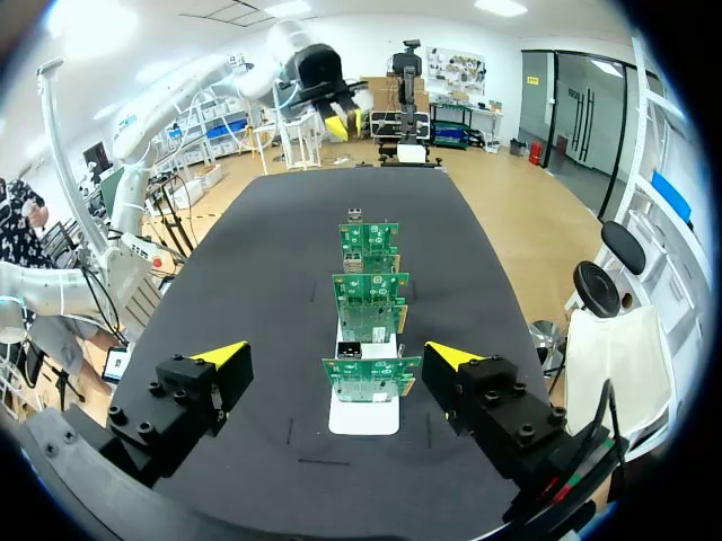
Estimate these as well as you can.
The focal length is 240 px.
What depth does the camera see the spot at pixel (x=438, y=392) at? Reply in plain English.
Depth: 8.5 cm.
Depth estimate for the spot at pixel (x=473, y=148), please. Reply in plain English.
325.3 cm from the camera.
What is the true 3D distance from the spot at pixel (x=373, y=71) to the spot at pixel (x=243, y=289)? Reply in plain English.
Straight line: 371.9 cm.
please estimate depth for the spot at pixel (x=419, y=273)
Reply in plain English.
Approximately 39.3 cm.
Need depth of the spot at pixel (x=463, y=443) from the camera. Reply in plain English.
Somewhere near 18.6 cm.
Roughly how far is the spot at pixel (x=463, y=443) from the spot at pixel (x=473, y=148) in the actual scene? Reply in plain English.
My estimate is 423.8 cm.
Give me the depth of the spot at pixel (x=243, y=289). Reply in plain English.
Estimated at 39.8 cm.
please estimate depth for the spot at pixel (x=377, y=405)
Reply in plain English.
23.3 cm or so.
